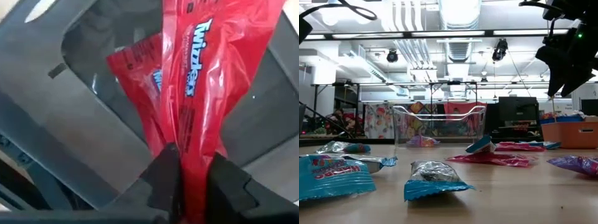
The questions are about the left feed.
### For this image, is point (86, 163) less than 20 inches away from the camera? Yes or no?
yes

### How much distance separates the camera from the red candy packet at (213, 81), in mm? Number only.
75

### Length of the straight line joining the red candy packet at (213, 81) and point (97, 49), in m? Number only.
0.138

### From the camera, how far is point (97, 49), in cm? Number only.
19.6

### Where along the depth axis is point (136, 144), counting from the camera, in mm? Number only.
232

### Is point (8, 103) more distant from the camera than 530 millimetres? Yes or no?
no

